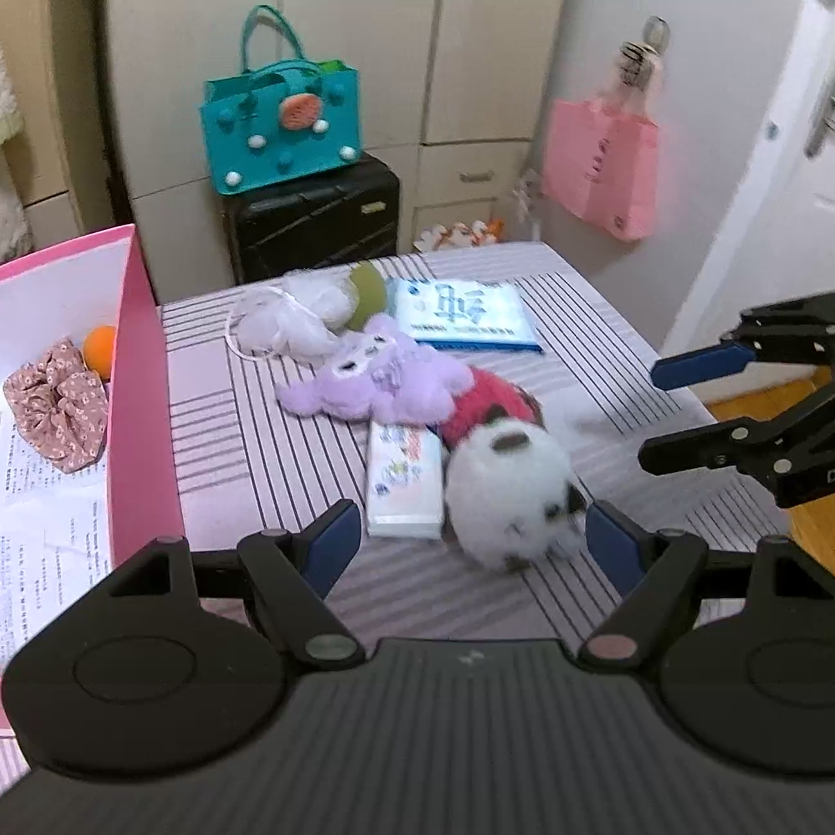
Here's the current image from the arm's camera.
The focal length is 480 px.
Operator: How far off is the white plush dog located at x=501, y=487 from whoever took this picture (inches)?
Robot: Somewhere near 8.9 inches.
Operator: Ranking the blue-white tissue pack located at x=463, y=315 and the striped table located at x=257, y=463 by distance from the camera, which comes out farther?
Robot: I think the blue-white tissue pack.
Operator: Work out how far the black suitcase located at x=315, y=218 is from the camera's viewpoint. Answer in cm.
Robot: Approximately 83.9 centimeters.
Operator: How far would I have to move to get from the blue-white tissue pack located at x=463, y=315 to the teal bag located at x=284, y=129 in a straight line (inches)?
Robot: ~24.6 inches
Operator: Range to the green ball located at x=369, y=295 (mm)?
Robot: The camera is 358 millimeters from the green ball located at x=369, y=295.
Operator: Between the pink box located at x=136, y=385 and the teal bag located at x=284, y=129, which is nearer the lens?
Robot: Going with the pink box.
